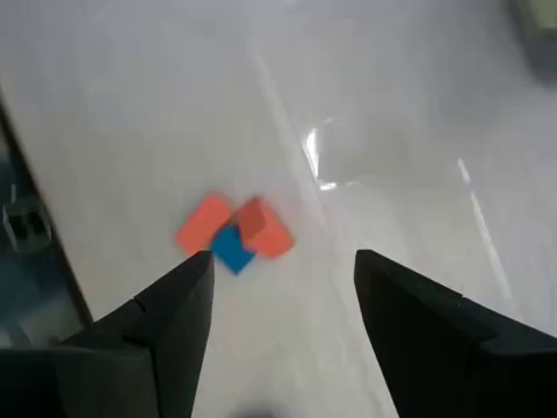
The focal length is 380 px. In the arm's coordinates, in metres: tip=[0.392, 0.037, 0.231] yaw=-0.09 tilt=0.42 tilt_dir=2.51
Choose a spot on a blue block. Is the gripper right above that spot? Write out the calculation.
Blue block: at (234, 232)
Where the gripper would land: (367, 193)
Error right in the image ≈ -0.116 m
Error up in the image ≈ -0.040 m
Image right, in the arm's axes = (cos(yaw), sin(yaw)) = (cos(-0.09), sin(-0.09)) = (0.996, -0.090)
Image up, in the arm's axes = (-sin(yaw), cos(yaw)) = (0.090, 0.996)
Move = error right · image right + error up · image up = -0.116 · (0.996, -0.090) + (-0.040) · (0.090, 0.996) = (-0.119, -0.029) m
Target = tip + move = (0.392, 0.037) + (-0.119, -0.029) = (0.273, 0.008) m
Distance to move = √((-0.119)² + (-0.029)²) = 0.122 m
Lined up (within 0.02 m)? 0.122 ≥ 0.02, so no
